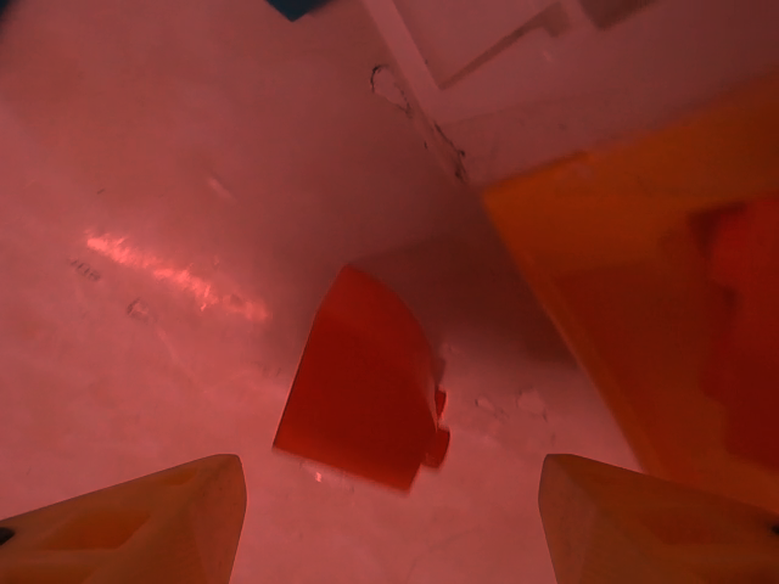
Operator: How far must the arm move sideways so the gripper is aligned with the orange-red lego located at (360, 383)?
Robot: 0.006 m to the left
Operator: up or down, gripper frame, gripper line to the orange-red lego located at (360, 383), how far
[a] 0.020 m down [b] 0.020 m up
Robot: b
